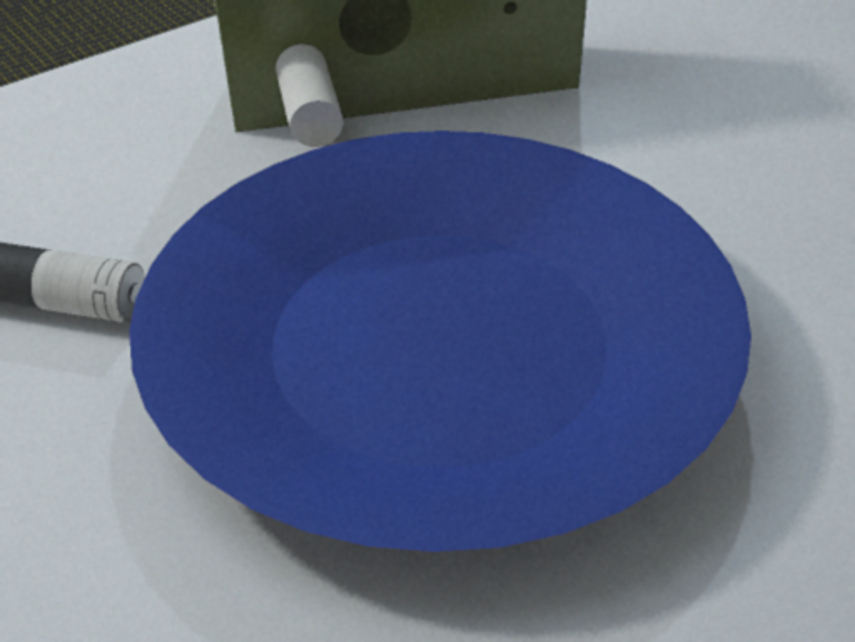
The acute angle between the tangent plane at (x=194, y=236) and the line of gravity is 67 deg.
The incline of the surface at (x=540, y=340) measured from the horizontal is 0 deg.
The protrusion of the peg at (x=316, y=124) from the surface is 3.9 cm.
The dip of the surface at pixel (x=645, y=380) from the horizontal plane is 25 deg.
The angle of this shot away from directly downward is 47 deg.
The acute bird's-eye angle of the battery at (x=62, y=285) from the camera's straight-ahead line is 76 deg.
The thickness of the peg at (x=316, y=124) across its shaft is 1.8 cm.
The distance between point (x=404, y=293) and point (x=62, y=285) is 10.1 cm.
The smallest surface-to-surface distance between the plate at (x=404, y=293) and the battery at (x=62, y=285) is 0.7 cm.
